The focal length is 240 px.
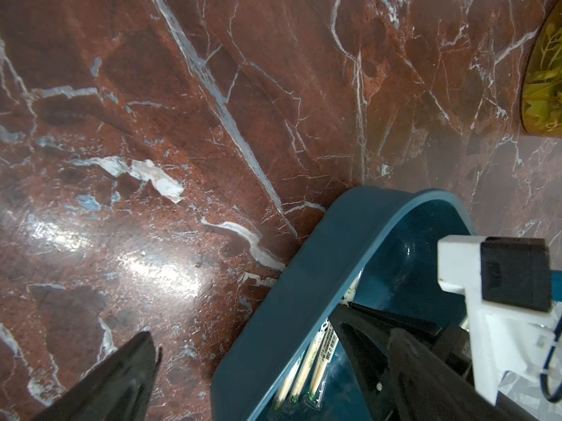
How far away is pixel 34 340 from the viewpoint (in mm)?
130

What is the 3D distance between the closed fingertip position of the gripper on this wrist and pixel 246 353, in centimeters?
8.4

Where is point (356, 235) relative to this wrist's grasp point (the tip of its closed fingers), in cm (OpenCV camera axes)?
(5.0, -3.6, 5.2)

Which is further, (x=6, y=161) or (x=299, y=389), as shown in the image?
(x=299, y=389)

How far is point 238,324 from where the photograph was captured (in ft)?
0.628

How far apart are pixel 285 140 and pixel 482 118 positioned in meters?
0.229

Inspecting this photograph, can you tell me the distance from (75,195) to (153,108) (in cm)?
5.9

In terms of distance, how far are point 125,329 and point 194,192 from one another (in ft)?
0.320

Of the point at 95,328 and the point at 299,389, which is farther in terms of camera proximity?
the point at 299,389

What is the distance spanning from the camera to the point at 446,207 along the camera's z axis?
0.526ft

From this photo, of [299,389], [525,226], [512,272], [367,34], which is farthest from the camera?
[525,226]

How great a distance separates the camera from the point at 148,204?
13.6cm

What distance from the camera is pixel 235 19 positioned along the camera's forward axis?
0.129m

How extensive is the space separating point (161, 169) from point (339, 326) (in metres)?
0.183

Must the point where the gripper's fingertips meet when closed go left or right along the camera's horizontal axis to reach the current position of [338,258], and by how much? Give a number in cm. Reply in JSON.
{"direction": "right", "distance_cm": 3.9}

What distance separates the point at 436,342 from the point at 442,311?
8.0 cm

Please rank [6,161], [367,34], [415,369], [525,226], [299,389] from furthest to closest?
[525,226], [299,389], [367,34], [6,161], [415,369]

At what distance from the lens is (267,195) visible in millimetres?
170

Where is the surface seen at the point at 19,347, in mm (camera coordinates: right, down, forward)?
(-149, 73, 127)

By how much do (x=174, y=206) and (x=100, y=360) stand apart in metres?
0.109

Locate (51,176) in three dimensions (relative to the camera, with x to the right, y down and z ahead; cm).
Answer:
(-11.5, -1.6, 11.2)

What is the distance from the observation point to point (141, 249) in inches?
5.57

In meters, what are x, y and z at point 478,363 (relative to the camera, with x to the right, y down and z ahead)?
(0.108, 0.079, 0.136)

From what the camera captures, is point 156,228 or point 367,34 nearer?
point 156,228

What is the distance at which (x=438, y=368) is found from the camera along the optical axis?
7.4 centimetres

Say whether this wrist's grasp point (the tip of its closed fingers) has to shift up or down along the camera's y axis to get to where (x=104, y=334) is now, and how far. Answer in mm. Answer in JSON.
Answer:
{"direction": "down", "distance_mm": 24}

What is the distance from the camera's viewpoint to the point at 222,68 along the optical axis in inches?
5.23
